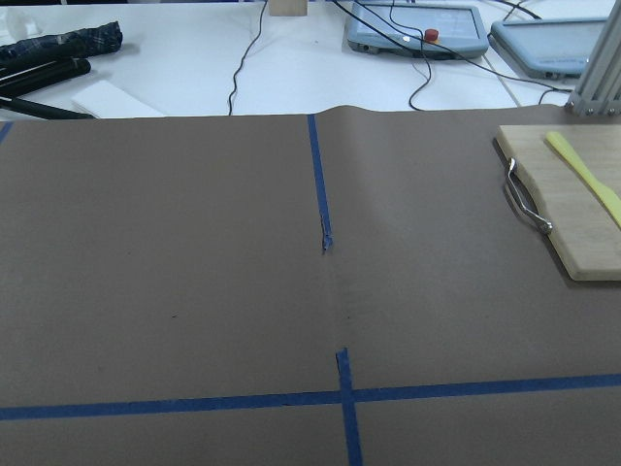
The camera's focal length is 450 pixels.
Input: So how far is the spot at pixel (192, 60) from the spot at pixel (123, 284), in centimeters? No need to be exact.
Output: Straight line: 67 centimeters.
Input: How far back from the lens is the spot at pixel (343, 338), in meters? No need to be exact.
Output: Estimated at 0.39 meters.
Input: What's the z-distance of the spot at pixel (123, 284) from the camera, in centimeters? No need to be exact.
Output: The depth is 42 centimeters.
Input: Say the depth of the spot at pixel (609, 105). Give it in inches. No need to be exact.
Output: That's 24 inches.
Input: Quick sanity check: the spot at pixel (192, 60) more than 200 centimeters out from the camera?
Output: No
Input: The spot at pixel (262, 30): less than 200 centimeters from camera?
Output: Yes
